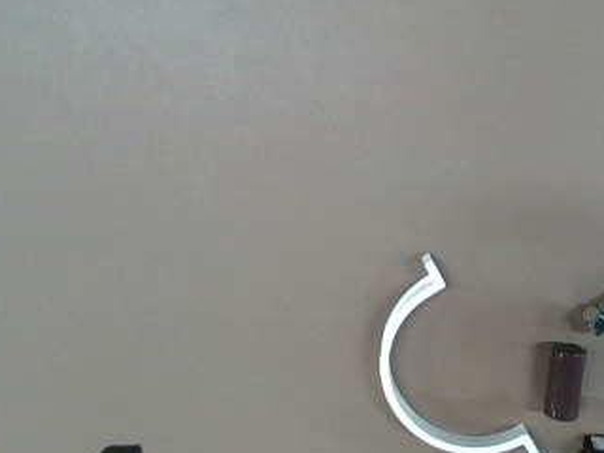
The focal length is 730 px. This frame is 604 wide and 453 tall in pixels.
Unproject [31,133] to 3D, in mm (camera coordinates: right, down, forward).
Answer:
(-221, -77, 638)

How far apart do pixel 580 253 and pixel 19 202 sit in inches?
18.66

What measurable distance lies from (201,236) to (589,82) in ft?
1.14

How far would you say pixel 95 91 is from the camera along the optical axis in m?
0.63

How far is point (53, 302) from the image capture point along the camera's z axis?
0.66 meters

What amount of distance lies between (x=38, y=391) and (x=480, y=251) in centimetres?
40.3

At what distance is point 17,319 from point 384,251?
0.32 metres

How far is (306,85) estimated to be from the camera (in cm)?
60.2

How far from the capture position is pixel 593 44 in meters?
0.57

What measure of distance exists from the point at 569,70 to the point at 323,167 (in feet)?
0.71

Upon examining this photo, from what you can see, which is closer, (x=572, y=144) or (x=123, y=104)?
(x=572, y=144)

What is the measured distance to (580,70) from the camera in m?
0.57

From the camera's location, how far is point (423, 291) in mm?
601

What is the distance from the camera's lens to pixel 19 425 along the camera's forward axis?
0.68m

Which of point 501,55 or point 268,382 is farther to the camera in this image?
point 268,382

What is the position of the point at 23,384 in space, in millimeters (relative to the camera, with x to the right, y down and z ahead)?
(-239, 137, 676)

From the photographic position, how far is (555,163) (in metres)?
0.59

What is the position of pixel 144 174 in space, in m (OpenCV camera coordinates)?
(-0.129, -0.043, 0.632)

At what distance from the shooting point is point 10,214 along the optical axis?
2.140 ft

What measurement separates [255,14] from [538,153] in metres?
0.26
